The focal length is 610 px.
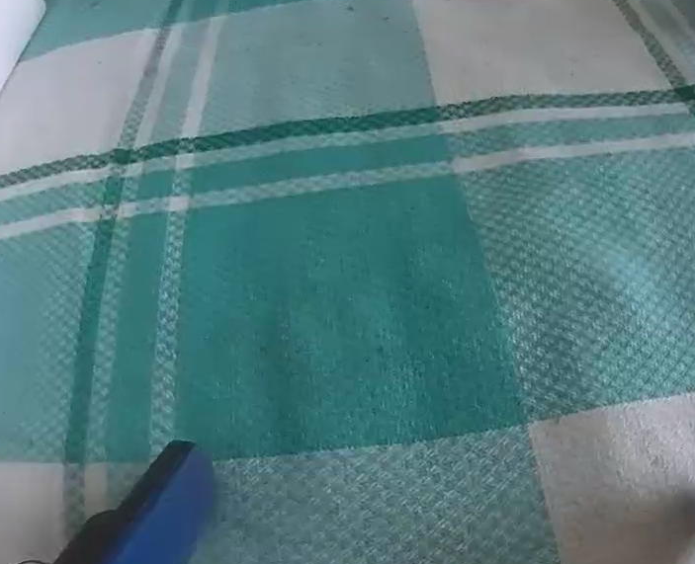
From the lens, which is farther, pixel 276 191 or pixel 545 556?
pixel 276 191

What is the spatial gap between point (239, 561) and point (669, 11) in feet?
0.763

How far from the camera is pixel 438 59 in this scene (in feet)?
0.616

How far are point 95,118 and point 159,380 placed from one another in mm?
109

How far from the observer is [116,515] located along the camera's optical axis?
3.55 inches

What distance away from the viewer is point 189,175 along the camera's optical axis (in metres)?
0.171

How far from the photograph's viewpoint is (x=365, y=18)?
208 mm

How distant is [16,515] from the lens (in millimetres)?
119

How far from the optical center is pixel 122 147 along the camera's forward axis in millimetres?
183

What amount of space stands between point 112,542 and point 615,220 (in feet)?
0.431

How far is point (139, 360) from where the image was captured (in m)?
0.138

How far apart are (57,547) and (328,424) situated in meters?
0.068

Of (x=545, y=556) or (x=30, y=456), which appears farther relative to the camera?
(x=30, y=456)

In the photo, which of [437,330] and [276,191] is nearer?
[437,330]

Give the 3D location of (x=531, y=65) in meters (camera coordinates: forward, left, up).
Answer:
(0.182, -0.057, 0.070)

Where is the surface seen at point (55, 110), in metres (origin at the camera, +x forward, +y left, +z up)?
(0.202, 0.110, 0.062)

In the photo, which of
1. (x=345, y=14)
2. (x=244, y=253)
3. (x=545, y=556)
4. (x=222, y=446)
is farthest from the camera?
(x=345, y=14)

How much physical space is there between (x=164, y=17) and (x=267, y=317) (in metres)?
0.159

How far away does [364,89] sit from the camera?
7.20 inches

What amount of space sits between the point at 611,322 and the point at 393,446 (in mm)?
56

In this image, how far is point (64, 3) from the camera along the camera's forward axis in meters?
0.257

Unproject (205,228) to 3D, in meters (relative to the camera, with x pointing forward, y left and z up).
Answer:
(0.159, 0.038, 0.014)

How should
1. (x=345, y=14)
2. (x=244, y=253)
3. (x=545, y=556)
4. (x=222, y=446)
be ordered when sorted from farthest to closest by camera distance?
(x=345, y=14)
(x=244, y=253)
(x=222, y=446)
(x=545, y=556)
